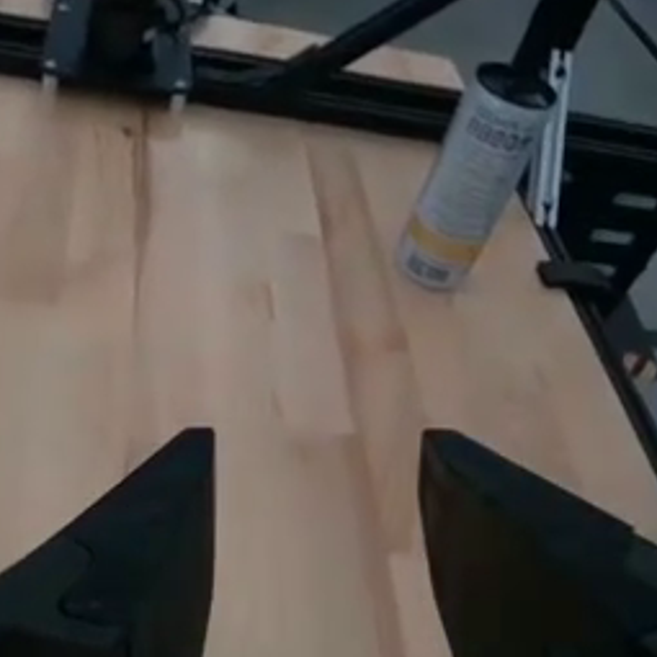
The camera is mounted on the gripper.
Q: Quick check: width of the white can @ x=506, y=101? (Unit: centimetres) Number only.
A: 5.5
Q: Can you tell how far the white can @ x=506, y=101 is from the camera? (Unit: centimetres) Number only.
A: 52.2
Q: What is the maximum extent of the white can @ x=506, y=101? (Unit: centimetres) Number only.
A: 16.0
